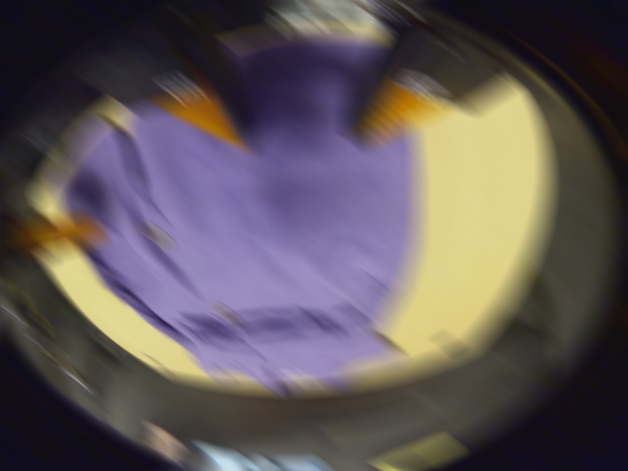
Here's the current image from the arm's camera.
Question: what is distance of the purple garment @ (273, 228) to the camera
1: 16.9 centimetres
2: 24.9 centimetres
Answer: 1

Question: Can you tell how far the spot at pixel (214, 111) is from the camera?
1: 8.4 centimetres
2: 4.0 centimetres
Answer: 1

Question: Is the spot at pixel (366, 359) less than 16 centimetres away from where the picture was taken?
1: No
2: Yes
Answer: 1

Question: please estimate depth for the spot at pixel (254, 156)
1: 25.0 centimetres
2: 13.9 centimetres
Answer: 2

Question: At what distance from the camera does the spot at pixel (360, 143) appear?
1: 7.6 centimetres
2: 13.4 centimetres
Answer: 2

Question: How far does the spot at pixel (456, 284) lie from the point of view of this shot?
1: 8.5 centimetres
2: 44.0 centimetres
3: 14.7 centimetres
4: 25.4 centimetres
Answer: 4

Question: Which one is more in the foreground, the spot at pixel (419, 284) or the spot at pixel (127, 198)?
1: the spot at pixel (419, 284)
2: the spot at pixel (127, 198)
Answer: 2

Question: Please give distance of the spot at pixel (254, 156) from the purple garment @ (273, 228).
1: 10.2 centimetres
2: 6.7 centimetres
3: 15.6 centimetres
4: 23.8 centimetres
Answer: 2

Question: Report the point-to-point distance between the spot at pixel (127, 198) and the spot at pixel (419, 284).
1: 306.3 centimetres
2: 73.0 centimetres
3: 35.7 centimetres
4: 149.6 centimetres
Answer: 3

